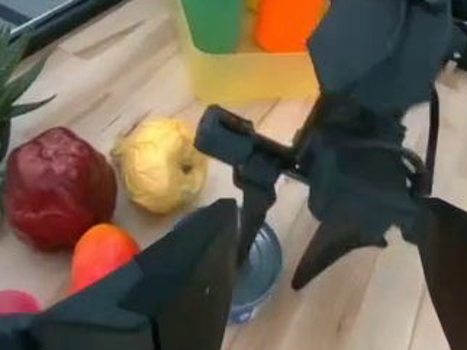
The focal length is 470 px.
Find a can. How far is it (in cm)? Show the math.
Pixel: (248, 275)
Opposite edges: (234, 323), (277, 237)
Span in the image = sqrt((277 - 234)^2 + (323 - 237)^2) = 96 px
Real span: about 7.3 cm
Distance = focal length * real span / span in the image = 470 * 7.3 / 96 = 35.7 cm
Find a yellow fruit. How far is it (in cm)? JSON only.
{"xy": [158, 161], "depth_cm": 35.4}
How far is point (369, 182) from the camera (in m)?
0.260
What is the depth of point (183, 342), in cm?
6.6
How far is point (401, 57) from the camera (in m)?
0.224
